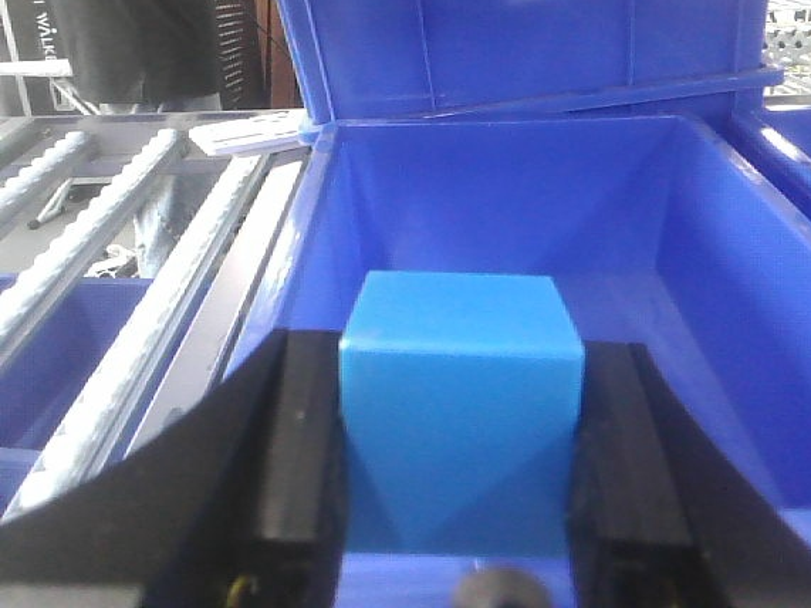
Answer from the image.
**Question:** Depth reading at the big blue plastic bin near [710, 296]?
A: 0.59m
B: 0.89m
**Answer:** A

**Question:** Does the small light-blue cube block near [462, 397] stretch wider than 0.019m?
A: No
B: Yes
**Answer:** B

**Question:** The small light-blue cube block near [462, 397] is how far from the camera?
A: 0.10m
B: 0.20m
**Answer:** A

